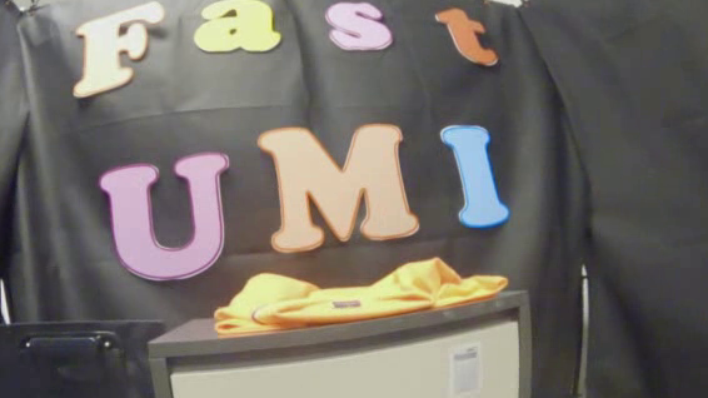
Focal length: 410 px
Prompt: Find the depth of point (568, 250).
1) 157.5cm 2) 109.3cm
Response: 2) 109.3cm

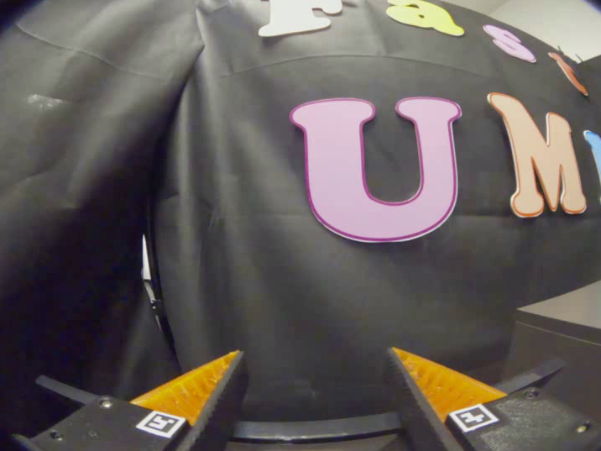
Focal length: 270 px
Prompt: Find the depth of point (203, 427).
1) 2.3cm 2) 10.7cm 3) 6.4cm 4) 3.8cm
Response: 3) 6.4cm

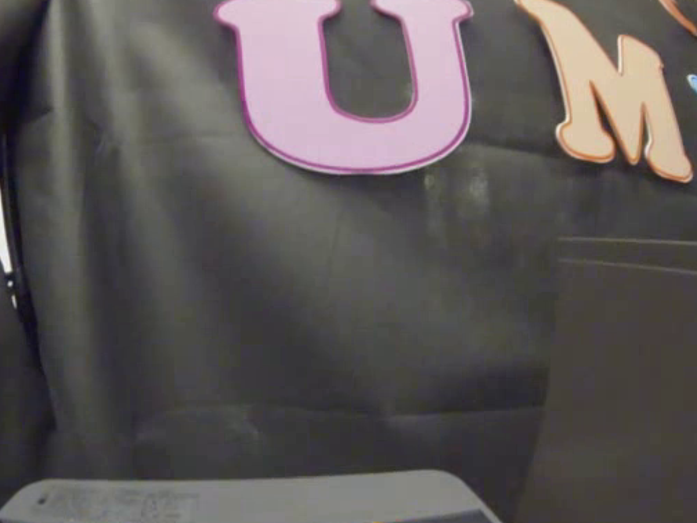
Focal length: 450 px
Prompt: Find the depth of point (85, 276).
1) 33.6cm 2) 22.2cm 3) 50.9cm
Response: 1) 33.6cm

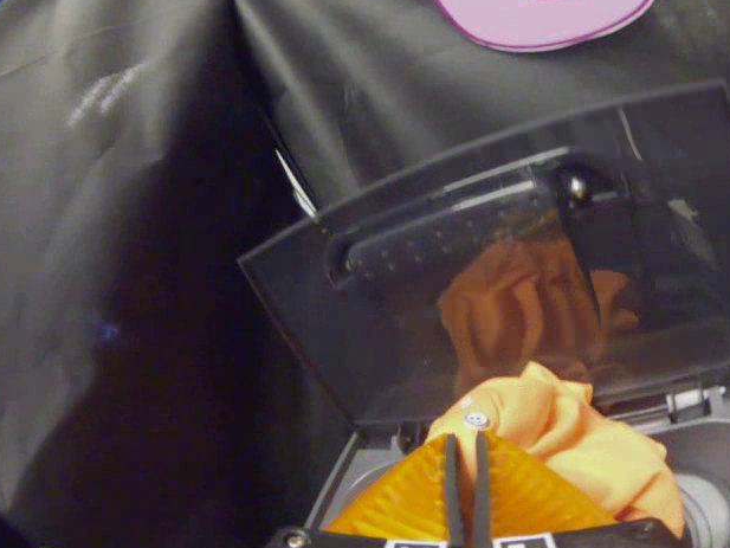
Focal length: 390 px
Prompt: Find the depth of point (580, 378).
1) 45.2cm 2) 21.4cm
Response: 2) 21.4cm

